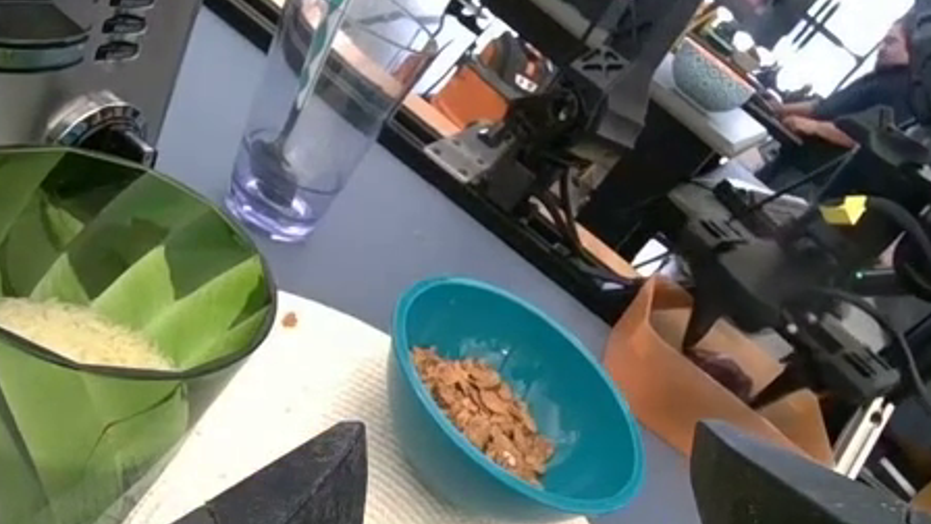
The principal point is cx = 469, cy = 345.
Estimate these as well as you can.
I'm trying to figure out where the cup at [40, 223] is compared to the tips of the gripper fingers. Can you give me x, y, z in mm? The axes follow the camera: x forward, y left, z up. (94, 141, 56)
